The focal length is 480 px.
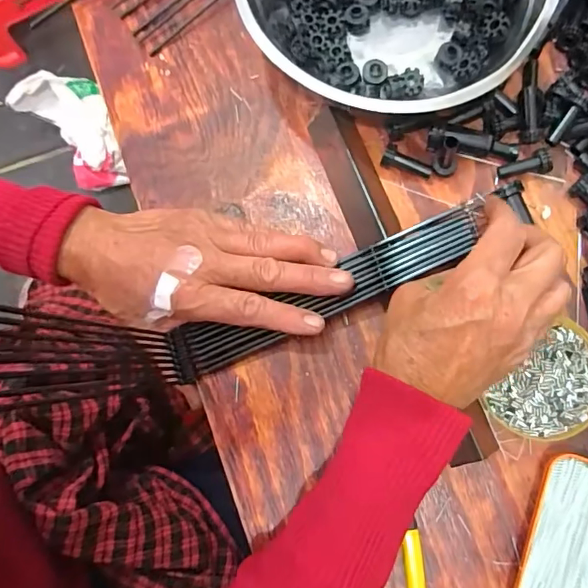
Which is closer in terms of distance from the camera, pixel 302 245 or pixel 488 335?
pixel 488 335

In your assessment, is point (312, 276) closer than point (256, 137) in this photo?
Yes

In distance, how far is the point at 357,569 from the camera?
25.1 cm

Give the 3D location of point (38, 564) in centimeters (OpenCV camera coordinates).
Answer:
(-19.7, 21.4, 41.3)

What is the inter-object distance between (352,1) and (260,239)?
0.213 m

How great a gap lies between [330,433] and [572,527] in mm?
165

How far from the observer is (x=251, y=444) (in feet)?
1.082

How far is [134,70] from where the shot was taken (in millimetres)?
411

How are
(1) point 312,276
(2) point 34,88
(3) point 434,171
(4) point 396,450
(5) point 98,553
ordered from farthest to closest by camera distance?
(2) point 34,88 → (5) point 98,553 → (3) point 434,171 → (1) point 312,276 → (4) point 396,450

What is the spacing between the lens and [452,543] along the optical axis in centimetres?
29.4

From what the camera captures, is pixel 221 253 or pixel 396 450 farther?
pixel 221 253

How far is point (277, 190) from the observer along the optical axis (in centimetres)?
37.0

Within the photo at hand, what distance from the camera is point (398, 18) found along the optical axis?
38.8 centimetres

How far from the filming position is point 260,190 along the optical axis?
1.216 ft

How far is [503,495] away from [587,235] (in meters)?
0.193

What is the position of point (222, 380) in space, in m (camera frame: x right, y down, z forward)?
(-0.046, 0.060, 0.342)

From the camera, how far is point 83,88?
3.975ft

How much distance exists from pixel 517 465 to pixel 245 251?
0.749 feet

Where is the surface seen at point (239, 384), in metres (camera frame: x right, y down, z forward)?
(-0.035, 0.063, 0.340)

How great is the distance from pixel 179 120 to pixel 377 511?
0.315 metres

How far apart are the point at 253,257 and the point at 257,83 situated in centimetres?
15.7

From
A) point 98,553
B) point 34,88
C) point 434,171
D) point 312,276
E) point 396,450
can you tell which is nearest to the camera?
point 396,450

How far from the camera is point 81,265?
344 mm
